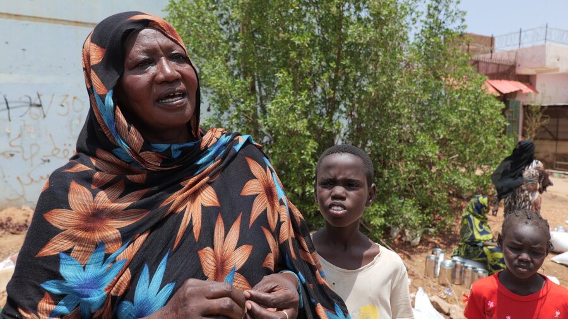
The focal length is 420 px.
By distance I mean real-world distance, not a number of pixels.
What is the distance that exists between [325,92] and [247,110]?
111 centimetres

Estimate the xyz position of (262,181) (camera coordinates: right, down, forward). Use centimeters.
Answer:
(-8, 8, 162)

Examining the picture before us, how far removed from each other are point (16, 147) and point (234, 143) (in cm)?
711

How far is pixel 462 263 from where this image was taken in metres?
5.23

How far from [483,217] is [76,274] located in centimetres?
512

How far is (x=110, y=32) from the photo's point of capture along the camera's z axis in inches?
58.6

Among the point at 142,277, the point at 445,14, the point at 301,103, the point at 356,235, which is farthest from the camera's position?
the point at 445,14

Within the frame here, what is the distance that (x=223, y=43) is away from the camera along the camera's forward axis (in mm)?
5930

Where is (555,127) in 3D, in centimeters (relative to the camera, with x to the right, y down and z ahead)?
(1060, -127, 1628)

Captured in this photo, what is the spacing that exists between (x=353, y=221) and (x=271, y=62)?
13.2ft

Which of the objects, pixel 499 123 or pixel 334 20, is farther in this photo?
pixel 499 123

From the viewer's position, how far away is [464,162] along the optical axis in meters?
6.88

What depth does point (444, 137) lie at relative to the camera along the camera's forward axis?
6.87 meters

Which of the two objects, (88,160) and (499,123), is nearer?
(88,160)

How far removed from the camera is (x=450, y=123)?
6.45 m

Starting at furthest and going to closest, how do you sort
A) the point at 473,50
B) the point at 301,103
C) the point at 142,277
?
1. the point at 473,50
2. the point at 301,103
3. the point at 142,277

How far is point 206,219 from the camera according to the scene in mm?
1466

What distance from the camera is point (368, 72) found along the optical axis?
565cm

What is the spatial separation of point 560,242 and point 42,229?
291 inches

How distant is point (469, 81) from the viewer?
684cm

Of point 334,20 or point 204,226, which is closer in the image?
point 204,226

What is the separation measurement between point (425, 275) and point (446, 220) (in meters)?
1.50

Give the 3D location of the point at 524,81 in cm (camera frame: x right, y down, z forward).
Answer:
(1005, -325, 1742)
